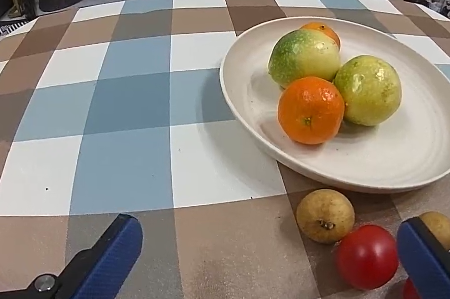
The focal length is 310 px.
Is the tan round fruit at pixel (x=325, y=217) too wide to fit in the gripper, which opens to 50 mm? (yes/no) Answer: no
How do I get the tan round fruit at pixel (x=325, y=217) to the location of the red tomato at pixel (x=367, y=256)? Answer in camera directions: left/right, up/down, forward/back. Answer: right 21 mm, down 19 mm, back 17 mm
